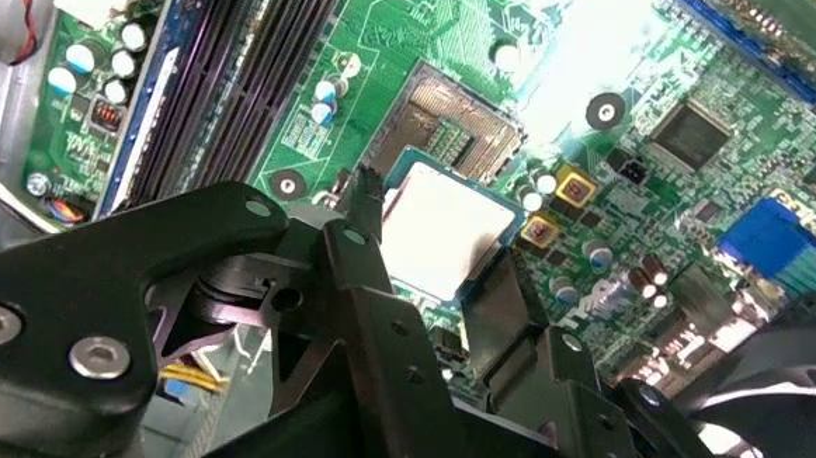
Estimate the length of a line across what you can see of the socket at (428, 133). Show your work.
Physical size ≈ 4.1 cm
Edges: (389, 110), (496, 174)
Apparent size = √((496 − 389)² + (174 − 110)²) = 125 px
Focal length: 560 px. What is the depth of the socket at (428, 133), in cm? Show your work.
Depth = focal length × physical size ÷ apparent size = 560 × 4.1 ÷ 125 = 18.4 cm
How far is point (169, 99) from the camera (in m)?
0.167
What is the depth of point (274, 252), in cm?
10.5
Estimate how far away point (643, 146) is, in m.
0.182
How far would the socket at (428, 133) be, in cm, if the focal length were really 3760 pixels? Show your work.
Depth = focal length × physical size ÷ apparent size = 3760 × 4.1 ÷ 125 = 123.3 cm
